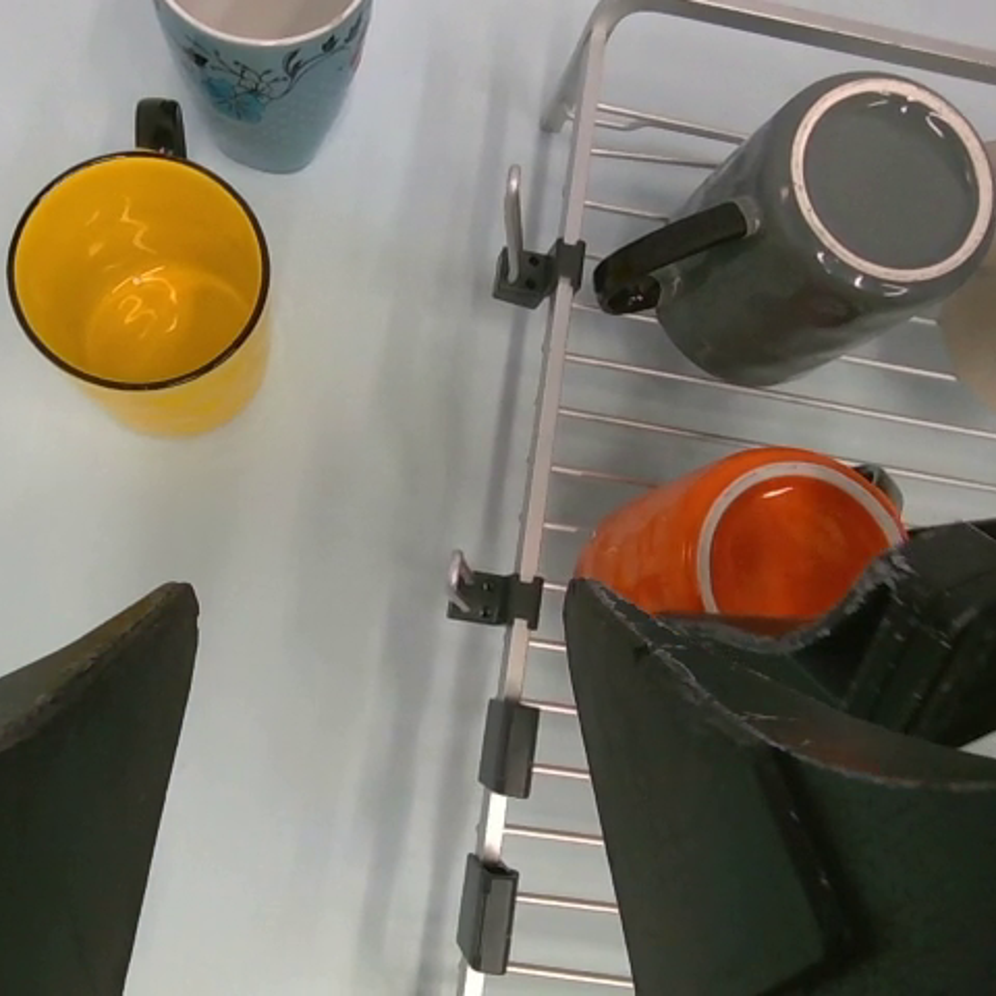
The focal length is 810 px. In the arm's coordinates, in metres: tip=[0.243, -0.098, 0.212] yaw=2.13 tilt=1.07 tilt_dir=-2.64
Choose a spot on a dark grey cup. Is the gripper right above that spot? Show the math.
Dark grey cup: pixel (839, 218)
Spot straight below the gripper: (332, 634)
Gap right in the picture ≈ 0.156 m
Gap up in the picture ≈ 0.127 m
Picture right, in the arm's axes = (cos(yaw), sin(yaw)) = (cos(2.13), sin(2.13)) = (-0.531, 0.848)
Picture up, in the arm's axes = (-sin(yaw), cos(yaw)) = (-0.848, -0.531)
Move = gap right × picture right + gap up × picture up = 0.156 × (-0.531, 0.848) + 0.127 × (-0.848, -0.531) = (-0.191, 0.065) m
New position = tip + move = (0.243, -0.098) + (-0.191, 0.065) = (0.052, -0.033) m
Distance to move = √((-0.191)² + 0.065²) = 0.202 m
Lined up (within 0.02 m)? 0.202 ≥ 0.02, so no
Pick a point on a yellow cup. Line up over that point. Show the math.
Yellow cup: pixel (140, 291)
Spot straight below the gripper: (332, 634)
Gap right in the picture ≈ -0.085 m
Gap up in the picture ≈ 0.145 m
Picture right, in the arm's axes = (cos(yaw), sin(yaw)) = (cos(2.13), sin(2.13)) = (-0.531, 0.848)
Picture up, in the arm's axes = (-sin(yaw), cos(yaw)) = (-0.848, -0.531)
Move = gap right × picture right + gap up × picture up = -0.085 × (-0.531, 0.848) + 0.145 × (-0.848, -0.531) = (-0.078, -0.149) m
New position = tip + move = (0.243, -0.098) + (-0.078, -0.149) = (0.165, -0.247) m
Distance to move = √((-0.078)² + (-0.149)²) = 0.168 m
Lined up already (within 0.02 m)? 0.168 ≥ 0.02, so no
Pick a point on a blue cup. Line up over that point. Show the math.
Blue cup: pixel (262, 63)
Spot straight below the gripper: (332, 634)
Gap right in the picture ≈ -0.030 m
Gap up in the picture ≈ 0.196 m
Picture right, in the arm's axes = (cos(yaw), sin(yaw)) = (cos(2.13), sin(2.13)) = (-0.531, 0.848)
Picture up, in the arm's axes = (-sin(yaw), cos(yaw)) = (-0.848, -0.531)
Move = gap right × picture right + gap up × picture up = -0.030 × (-0.531, 0.848) + 0.196 × (-0.848, -0.531) = (-0.150, -0.130) m
New position = tip + move = (0.243, -0.098) + (-0.150, -0.130) = (0.093, -0.228) m
Distance to move = √((-0.150)² + (-0.130)²) = 0.198 m
Lined up already (within 0.02 m)? 0.198 ≥ 0.02, so no
